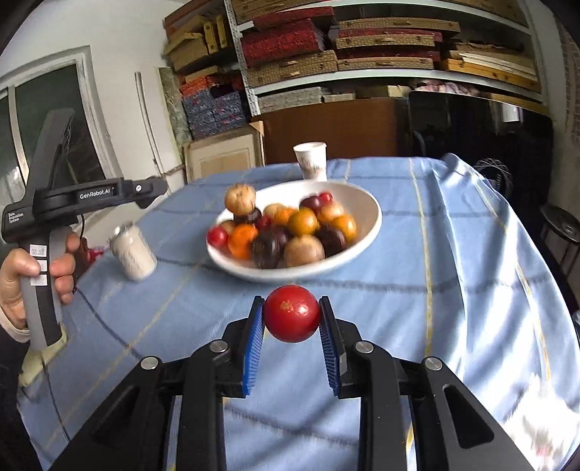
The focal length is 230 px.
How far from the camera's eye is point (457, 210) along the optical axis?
1.040 feet

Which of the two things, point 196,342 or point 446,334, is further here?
point 196,342

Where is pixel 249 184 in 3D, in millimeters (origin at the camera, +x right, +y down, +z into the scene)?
(-107, -136, 609)

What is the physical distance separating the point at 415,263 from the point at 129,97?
5.782 feet

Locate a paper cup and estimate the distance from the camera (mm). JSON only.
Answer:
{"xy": [311, 161], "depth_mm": 490}

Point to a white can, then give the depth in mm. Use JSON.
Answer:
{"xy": [134, 253], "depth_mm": 316}

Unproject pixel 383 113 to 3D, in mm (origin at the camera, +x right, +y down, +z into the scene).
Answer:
(495, -656, 1053)

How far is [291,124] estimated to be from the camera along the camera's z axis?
1276mm

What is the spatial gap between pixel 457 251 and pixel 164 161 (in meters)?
1.75

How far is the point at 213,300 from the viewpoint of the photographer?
0.27 meters

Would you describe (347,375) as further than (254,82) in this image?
No

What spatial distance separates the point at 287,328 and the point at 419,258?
0.22 meters

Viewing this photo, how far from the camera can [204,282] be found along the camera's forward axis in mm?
304

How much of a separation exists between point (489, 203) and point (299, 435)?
17.50 inches

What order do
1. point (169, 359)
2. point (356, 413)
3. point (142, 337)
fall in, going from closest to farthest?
1. point (356, 413)
2. point (169, 359)
3. point (142, 337)

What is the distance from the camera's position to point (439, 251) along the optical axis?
253 millimetres

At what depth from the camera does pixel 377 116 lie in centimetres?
107.2

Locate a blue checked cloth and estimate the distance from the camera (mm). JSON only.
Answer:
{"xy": [461, 289], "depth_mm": 183}

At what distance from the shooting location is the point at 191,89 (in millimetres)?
1402

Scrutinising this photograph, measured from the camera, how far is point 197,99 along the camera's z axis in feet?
4.69

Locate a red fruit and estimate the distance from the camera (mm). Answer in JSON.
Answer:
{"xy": [292, 318], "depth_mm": 106}
